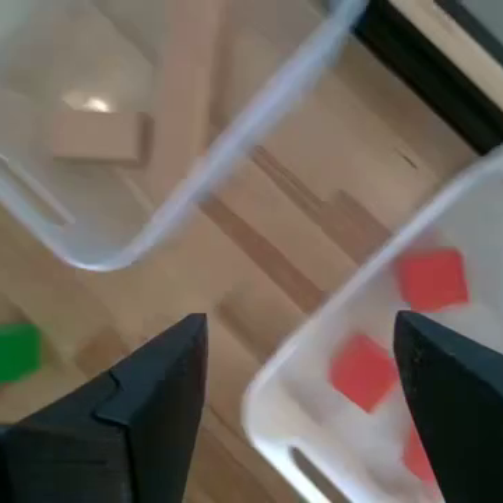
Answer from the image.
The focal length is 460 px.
If this photo were rotated 90 degrees clockwise, would the red cube @ (363, 369) end up above or below the green cube @ (4, 344)? Below
Knock the green cube @ (4, 344) into the red cube @ (363, 369): which way does the red cube @ (363, 369) go on camera, left or right? Right
